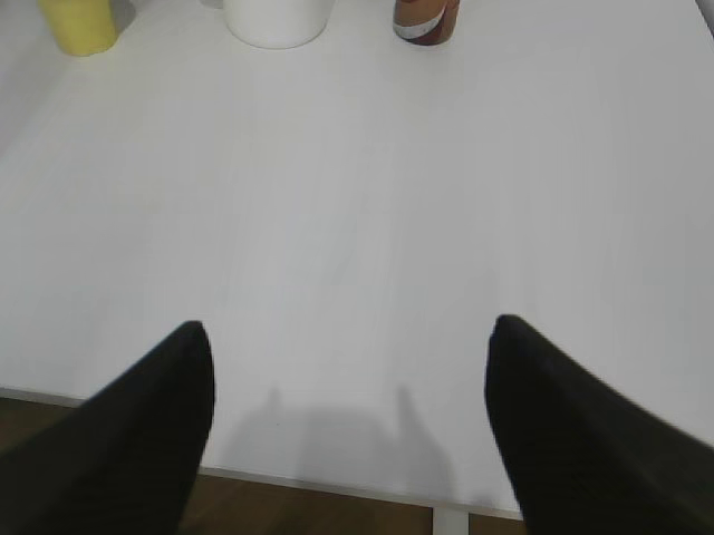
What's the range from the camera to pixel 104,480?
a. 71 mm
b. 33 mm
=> a.
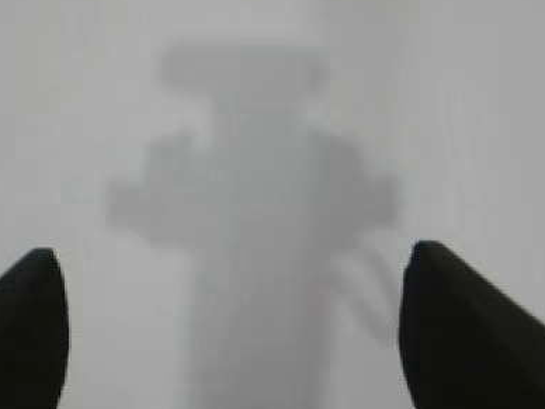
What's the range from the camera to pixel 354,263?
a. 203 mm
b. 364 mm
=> b.
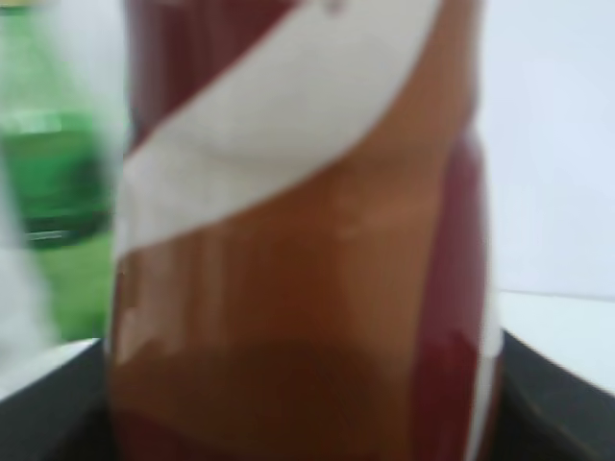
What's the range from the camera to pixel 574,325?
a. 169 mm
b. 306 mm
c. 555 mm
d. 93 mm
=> b.
